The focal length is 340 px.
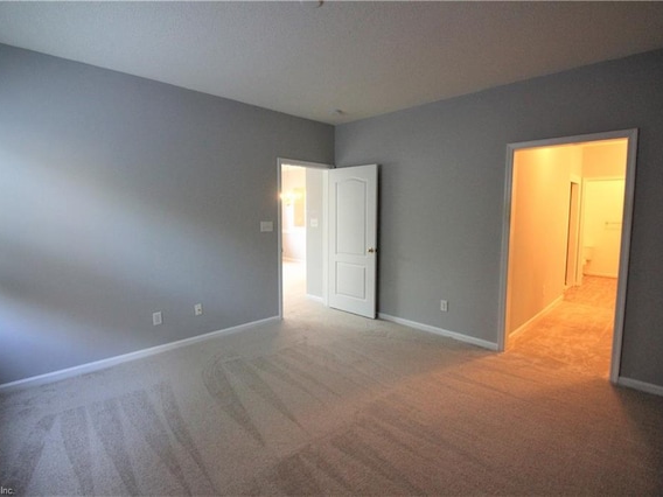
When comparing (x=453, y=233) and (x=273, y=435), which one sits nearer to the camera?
(x=273, y=435)

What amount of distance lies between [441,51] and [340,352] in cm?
272

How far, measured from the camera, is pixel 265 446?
202cm

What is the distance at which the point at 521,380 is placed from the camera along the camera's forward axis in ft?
8.95

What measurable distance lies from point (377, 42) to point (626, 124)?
2010 mm

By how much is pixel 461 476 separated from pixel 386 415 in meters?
0.62

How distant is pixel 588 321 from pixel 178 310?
4881mm

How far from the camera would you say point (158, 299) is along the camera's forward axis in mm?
3408

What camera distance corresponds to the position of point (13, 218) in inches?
105

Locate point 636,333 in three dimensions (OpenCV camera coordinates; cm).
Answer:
(241, 67, 258)

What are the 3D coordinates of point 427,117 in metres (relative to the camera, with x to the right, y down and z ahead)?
(1.07, -1.45, 3.72)

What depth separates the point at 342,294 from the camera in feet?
15.6

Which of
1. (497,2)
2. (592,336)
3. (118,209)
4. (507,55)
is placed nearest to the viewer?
(497,2)

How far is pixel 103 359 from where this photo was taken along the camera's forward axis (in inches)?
123

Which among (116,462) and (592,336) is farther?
(592,336)

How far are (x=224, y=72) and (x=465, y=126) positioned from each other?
2354 millimetres

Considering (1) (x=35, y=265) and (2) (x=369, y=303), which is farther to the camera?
(2) (x=369, y=303)

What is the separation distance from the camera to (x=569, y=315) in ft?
14.6

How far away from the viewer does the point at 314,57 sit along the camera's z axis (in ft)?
8.79

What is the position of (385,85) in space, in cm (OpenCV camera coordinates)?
(52, -154, 321)

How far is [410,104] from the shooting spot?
12.3 ft

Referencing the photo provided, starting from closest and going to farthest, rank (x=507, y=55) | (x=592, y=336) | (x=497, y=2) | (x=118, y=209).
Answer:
1. (x=497, y=2)
2. (x=507, y=55)
3. (x=118, y=209)
4. (x=592, y=336)

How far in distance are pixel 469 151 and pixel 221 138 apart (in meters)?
2.61
